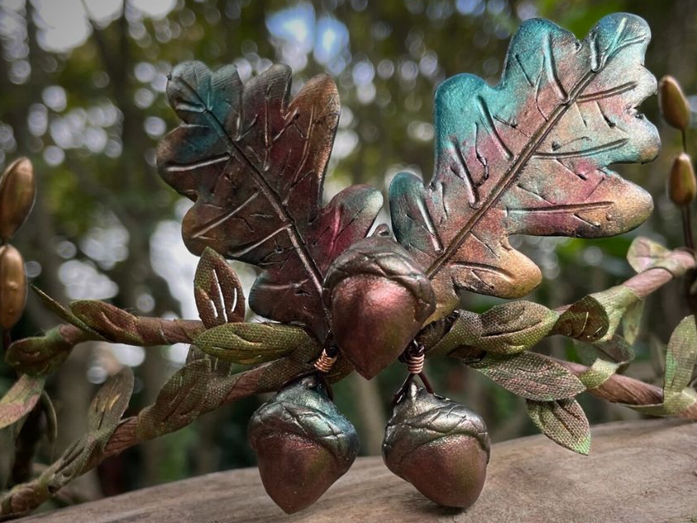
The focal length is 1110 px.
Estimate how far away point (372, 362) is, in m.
0.20
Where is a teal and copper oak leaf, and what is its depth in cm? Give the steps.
Position in the image: (529, 157)
Edge pixels: (426, 273), (647, 24)
Size in pixels = √((647 − 426)² + (273 − 24)²) = 333 px
True size ≈ 6.5 cm
Depth = focal length × true size ÷ size in pixels = 1110 × 6.5 ÷ 333 = 21.7 cm
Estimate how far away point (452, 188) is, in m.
0.22
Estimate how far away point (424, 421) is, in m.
0.20
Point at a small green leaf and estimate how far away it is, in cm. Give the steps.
Position in the image: (251, 341)
Edge pixels: (193, 343), (309, 338)
Size in pixels = √((309 − 193)² + (343 − 338)²) = 116 px
True size ≈ 2.2 cm
Depth = focal length × true size ÷ size in pixels = 1110 × 2.2 ÷ 116 = 21.1 cm
